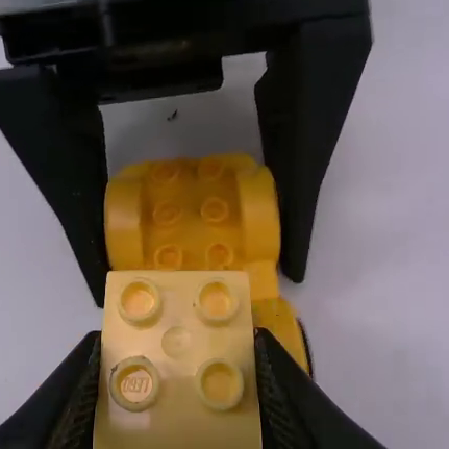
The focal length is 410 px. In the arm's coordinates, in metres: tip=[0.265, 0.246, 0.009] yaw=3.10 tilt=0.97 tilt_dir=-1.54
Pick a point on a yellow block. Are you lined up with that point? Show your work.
Yellow block: pixel (177, 370)
Where the gripper would land if lowered straight down: (180, 353)
Error right in the picture ≈ 0.001 m
Error up in the picture ≈ -0.005 m
Picture right, in the arm's axes = (cos(yaw), sin(yaw)) = (cos(3.10), sin(3.10)) = (-0.999, 0.042)
Picture up, in the arm's axes = (-sin(yaw), cos(yaw)) = (-0.042, -0.999)
Move = error right · picture right + error up · picture up = 0.001 · (-0.999, 0.042) + (-0.005) · (-0.042, -0.999) = (-0.001, 0.005) m
New position = tip + move = (0.265, 0.246) + (-0.001, 0.005) = (0.264, 0.251) m
Distance to move = √((-0.001)² + 0.005²) = 0.005 m
Lined up (within 0.02 m)? 0.005 < 0.02, so yes
